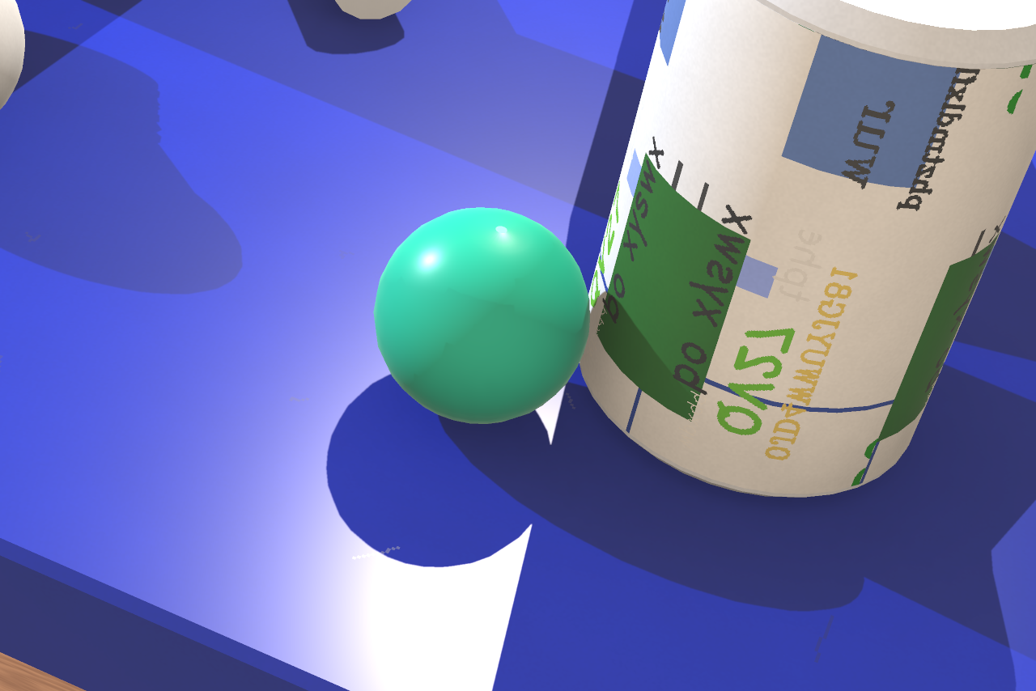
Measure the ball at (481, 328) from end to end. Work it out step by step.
True size ~ 4.2 cm
Endpoints: (481, 208), (481, 423)
Size in pixels = 423 - 208 = 215 px
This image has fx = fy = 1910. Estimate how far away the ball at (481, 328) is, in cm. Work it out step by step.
Distance from the camera = focal length * true size / size in pixels = 1910 * 4.2 / 215 = 37.3 cm
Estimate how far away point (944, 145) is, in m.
0.328
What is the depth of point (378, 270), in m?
0.419
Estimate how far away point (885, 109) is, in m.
0.323
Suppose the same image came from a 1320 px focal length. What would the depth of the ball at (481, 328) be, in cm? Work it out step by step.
Distance from the camera = focal length * true size / size in pixels = 1320 * 4.2 / 215 = 25.8 cm
